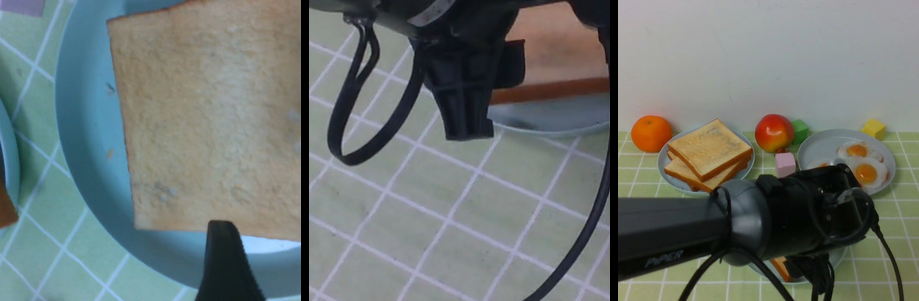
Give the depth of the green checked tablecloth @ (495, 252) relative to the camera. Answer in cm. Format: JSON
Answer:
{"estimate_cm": 48.1}
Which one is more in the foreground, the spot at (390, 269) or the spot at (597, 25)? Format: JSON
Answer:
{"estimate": "spot at (597, 25)"}
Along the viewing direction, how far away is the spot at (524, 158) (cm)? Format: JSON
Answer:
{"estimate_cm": 50.9}
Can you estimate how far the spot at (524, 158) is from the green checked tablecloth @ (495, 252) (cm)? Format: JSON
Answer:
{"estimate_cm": 6.7}
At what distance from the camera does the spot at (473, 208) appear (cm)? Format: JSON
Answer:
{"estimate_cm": 49.8}
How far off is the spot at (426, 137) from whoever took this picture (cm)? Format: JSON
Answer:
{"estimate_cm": 53.2}
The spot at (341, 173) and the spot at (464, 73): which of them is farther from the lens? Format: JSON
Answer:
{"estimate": "spot at (341, 173)"}
